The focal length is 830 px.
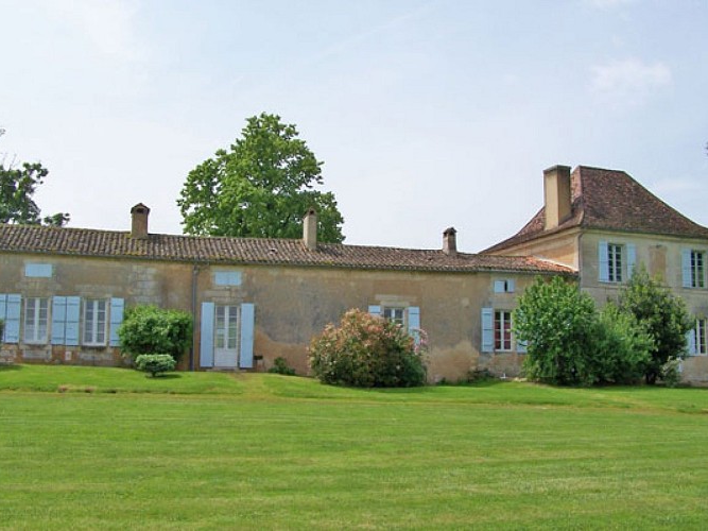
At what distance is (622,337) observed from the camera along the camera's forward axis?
2357 centimetres

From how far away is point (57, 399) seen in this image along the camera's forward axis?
573 inches

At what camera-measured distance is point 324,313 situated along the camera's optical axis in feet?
80.3

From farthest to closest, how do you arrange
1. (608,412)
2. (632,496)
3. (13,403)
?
(608,412) → (13,403) → (632,496)

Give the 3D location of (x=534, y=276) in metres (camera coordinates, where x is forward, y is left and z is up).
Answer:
(26.32, -5.73, -0.35)

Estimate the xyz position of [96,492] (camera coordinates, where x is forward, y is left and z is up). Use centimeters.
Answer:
(647, 203, -178)

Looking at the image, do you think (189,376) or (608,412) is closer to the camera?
(608,412)

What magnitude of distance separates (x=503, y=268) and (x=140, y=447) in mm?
18863

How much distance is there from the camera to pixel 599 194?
28.9m

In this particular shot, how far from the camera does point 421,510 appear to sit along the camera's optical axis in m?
6.32

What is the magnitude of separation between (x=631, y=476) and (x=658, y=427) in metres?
5.36

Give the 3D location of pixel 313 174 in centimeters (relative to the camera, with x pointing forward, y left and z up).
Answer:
(3526, 172, 388)

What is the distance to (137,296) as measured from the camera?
75.8 feet

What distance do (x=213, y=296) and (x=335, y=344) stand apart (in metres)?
4.51

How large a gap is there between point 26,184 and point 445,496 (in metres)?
34.4

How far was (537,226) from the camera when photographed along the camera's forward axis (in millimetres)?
30017

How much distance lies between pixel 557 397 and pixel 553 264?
9118 millimetres

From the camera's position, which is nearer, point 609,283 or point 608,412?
point 608,412

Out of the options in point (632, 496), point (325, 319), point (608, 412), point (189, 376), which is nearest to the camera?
point (632, 496)

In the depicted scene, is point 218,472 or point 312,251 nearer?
point 218,472

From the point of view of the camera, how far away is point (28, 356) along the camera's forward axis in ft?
73.1

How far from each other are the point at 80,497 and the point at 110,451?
6.47ft

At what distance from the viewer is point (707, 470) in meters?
8.57
